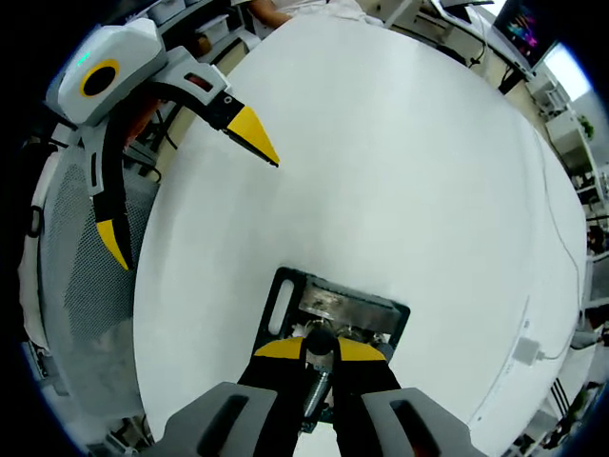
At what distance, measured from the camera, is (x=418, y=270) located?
186 mm

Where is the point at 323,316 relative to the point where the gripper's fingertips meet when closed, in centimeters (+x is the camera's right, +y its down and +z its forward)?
(0.2, -0.8, 1.3)

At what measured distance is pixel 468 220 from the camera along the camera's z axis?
190mm

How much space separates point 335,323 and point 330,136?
18.2 cm

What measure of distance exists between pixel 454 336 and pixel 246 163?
0.31m

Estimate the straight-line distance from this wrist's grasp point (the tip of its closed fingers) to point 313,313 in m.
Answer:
0.02

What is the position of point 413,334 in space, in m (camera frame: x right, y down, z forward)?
(0.105, 0.099, 0.181)

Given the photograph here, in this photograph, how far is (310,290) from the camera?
0.14 metres

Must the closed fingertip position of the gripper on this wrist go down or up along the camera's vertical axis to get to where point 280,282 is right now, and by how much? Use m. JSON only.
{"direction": "up", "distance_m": 0.025}

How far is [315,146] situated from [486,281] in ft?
0.87

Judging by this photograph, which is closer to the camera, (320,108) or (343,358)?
(343,358)

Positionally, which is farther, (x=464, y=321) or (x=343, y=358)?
(x=464, y=321)

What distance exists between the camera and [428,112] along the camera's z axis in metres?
0.20

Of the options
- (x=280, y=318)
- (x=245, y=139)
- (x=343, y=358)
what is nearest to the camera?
(x=343, y=358)

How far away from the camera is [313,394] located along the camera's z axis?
141mm

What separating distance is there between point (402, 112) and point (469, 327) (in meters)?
0.28

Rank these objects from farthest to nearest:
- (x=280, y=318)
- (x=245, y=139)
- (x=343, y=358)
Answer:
(x=280, y=318) > (x=245, y=139) > (x=343, y=358)

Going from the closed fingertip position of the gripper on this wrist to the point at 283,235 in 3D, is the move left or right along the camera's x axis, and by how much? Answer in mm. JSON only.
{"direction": "left", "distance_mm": 34}

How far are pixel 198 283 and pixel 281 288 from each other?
9.1 centimetres

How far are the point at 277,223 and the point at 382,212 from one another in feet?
0.34

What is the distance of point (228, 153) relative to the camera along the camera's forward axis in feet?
0.64

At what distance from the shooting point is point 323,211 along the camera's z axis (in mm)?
189

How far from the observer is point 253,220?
18.9 centimetres

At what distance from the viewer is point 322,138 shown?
19.5cm

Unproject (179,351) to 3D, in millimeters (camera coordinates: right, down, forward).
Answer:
(-165, 133, 177)

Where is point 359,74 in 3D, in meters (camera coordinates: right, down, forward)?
(0.061, -0.233, 0.204)
